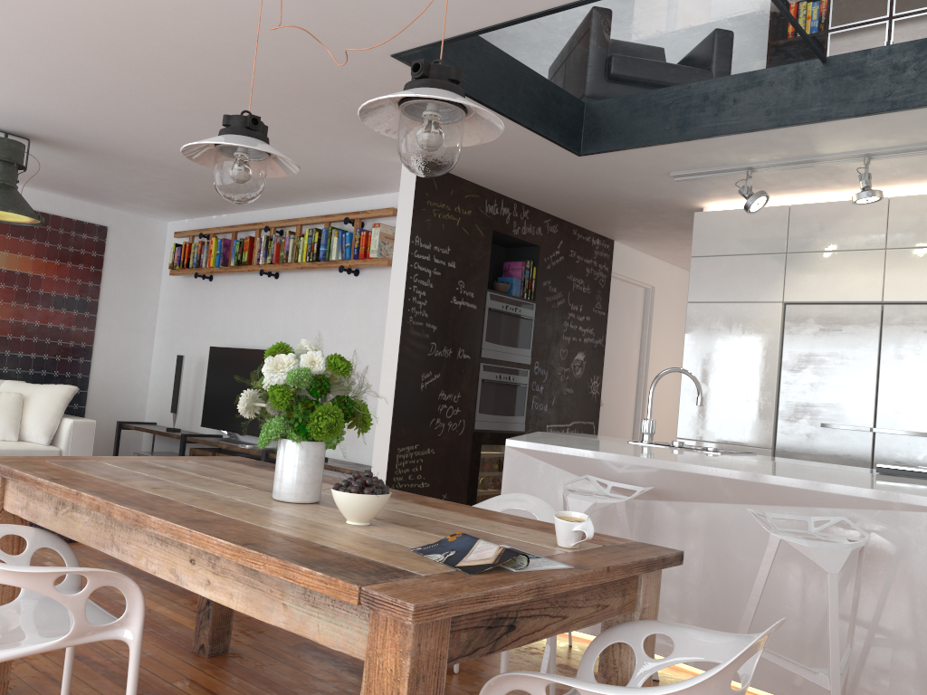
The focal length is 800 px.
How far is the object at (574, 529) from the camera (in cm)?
187.5
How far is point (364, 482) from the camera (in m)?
1.892
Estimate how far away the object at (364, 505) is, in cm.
193.8
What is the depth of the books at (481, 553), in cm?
166.3
